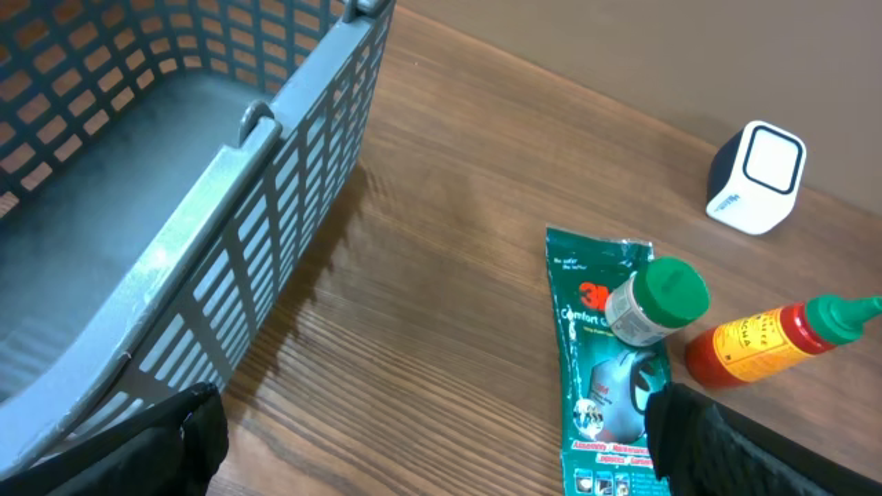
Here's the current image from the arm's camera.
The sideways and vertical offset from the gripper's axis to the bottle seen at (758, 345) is 290 millimeters to the right and 187 millimeters down.
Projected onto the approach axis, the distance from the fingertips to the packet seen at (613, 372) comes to 278 millimeters.
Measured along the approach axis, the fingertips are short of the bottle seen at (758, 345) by 257 millimeters.
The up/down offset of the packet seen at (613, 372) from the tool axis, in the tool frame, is 237 millimeters down.
